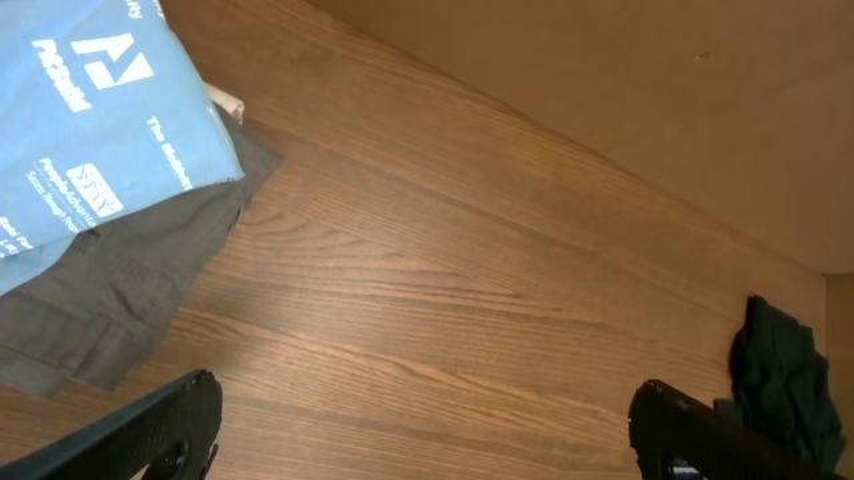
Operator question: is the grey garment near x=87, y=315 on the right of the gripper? nope
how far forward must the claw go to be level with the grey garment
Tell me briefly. About 20.0 cm, forward only.
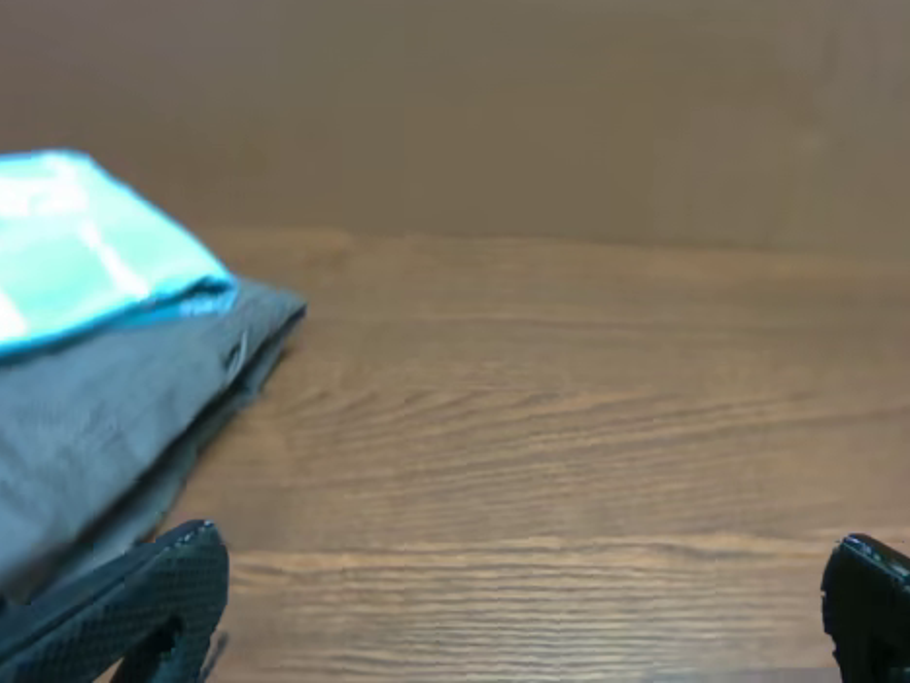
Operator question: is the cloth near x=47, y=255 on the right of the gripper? nope
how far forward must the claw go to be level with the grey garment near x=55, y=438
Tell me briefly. About 13.3 cm, forward only.
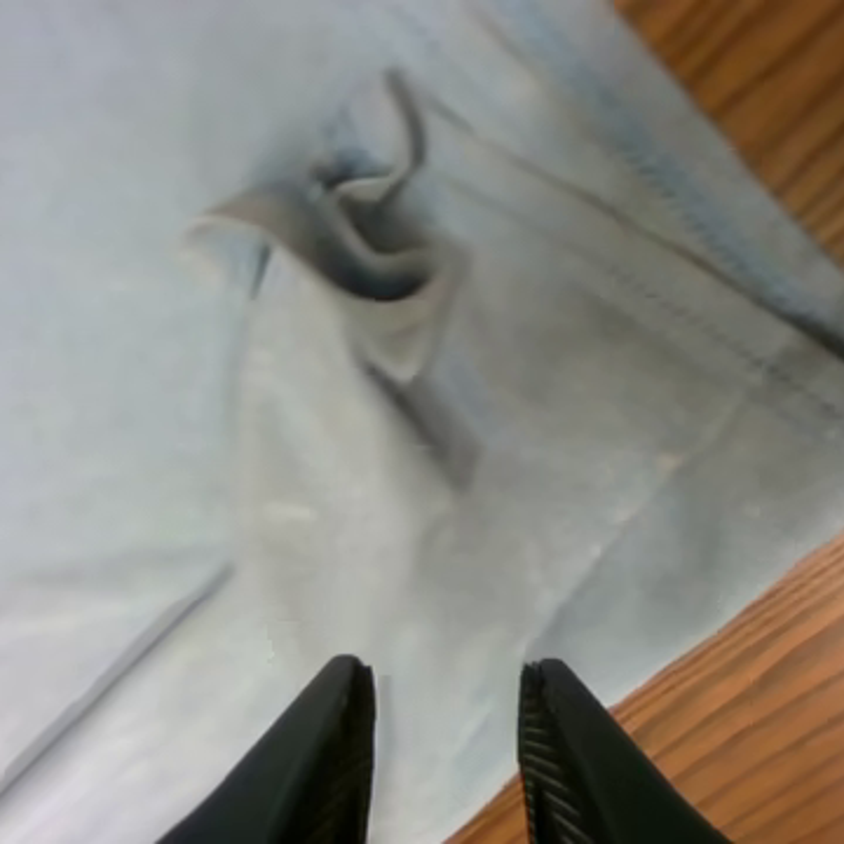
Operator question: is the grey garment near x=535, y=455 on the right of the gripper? yep
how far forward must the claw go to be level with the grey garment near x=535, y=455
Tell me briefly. About 7.5 cm, forward only.
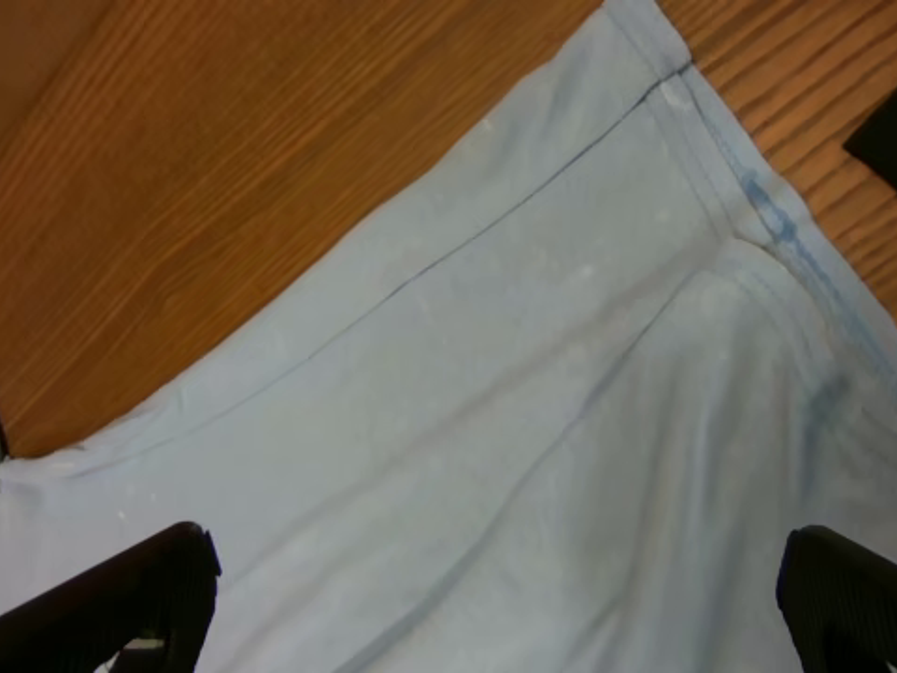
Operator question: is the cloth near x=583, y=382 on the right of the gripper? yep
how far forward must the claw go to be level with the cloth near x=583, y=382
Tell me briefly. About 15.0 cm, forward only.
